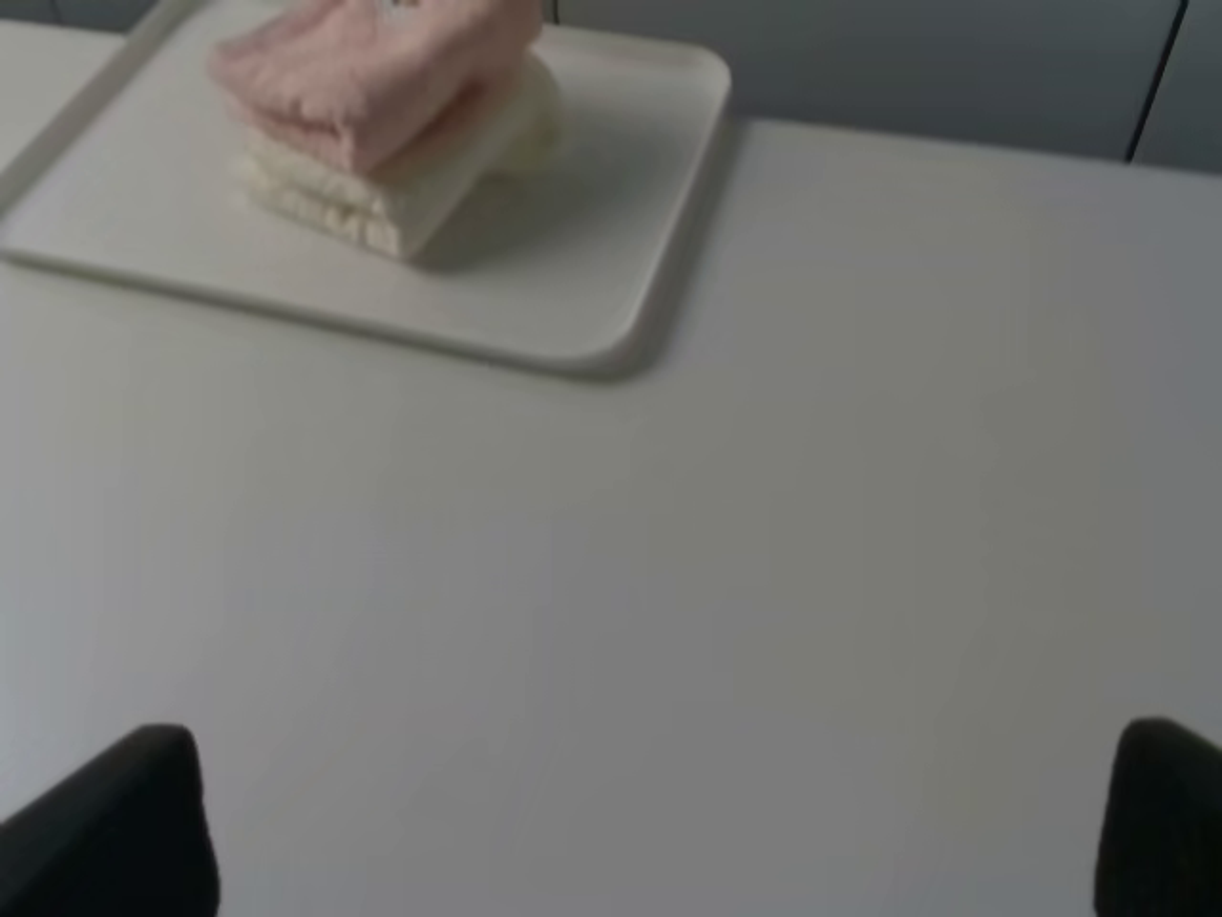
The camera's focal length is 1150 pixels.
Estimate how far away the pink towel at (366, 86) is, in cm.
58.1
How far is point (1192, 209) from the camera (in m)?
0.62
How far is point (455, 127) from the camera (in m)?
0.59
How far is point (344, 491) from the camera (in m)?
0.52
